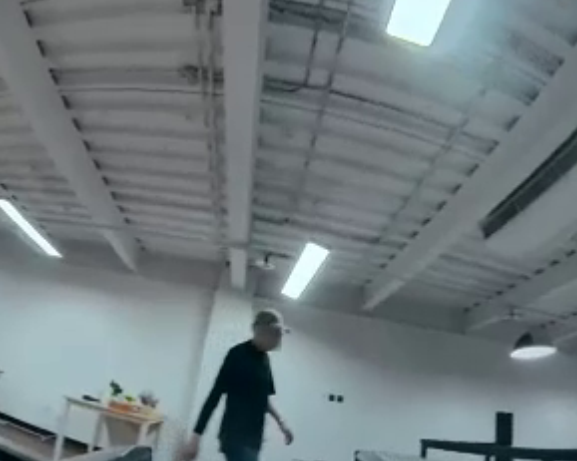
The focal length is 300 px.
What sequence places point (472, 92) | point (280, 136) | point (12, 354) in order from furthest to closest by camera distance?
point (12, 354) → point (280, 136) → point (472, 92)

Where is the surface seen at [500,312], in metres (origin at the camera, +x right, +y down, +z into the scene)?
(2.983, 0.991, 3.738)

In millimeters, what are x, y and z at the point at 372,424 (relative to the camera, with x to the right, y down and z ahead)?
(1179, 2466, 3391)

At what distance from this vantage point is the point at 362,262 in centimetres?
371.5

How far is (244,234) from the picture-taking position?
112.93 inches

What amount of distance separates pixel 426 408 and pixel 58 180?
5.507 metres

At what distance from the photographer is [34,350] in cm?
308.7

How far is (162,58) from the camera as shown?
1825 mm

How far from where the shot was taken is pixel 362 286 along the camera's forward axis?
4.279 m

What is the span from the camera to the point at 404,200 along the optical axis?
2.724 metres

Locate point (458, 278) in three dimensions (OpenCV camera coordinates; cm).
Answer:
(219.9, 53.5, 367.8)

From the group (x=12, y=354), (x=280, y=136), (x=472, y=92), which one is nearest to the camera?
(x=472, y=92)

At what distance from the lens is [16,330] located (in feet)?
10.337

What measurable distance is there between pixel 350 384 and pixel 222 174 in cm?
302.7

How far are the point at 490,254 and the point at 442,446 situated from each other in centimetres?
209.2

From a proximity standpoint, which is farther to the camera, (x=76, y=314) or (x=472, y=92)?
(x=76, y=314)

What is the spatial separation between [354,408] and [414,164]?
3002 millimetres

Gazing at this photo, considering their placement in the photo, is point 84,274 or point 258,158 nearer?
point 258,158

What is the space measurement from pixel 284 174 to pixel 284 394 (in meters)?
2.636

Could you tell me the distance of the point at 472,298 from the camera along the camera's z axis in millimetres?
4051

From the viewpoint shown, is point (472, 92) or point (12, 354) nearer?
point (472, 92)

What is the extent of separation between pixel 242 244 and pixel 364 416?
2.730 metres

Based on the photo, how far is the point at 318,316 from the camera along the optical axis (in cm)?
402.5
